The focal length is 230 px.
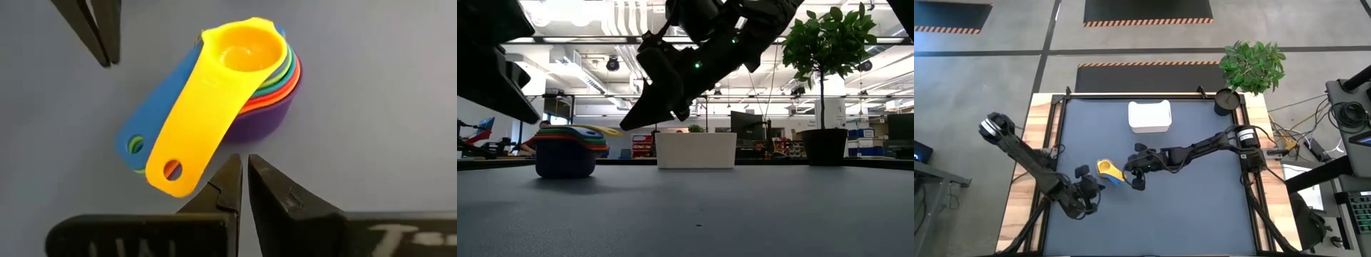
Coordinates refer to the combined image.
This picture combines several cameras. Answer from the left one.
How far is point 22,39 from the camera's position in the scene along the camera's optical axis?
10.89 inches

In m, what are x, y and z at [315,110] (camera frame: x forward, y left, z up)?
(0.223, -0.086, 0.018)

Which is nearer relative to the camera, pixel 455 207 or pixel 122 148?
pixel 122 148

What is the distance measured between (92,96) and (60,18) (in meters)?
0.157

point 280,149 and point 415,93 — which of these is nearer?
point 280,149

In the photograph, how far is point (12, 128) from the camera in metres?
0.207

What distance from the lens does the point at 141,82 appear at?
0.240 m

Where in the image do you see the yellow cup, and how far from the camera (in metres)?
(242, 52), 0.160 metres

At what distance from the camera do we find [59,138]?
0.203 metres

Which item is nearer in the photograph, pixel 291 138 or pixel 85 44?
pixel 85 44

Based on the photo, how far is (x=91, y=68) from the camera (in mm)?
251

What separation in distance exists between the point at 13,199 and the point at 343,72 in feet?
1.046

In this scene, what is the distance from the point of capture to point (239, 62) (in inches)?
6.16

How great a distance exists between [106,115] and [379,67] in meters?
0.290

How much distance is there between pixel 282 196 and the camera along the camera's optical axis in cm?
6.8

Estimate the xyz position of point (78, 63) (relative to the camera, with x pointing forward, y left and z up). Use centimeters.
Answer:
(25.4, 16.2, 7.1)

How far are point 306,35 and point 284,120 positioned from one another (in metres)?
0.134

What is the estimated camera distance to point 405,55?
26.8cm
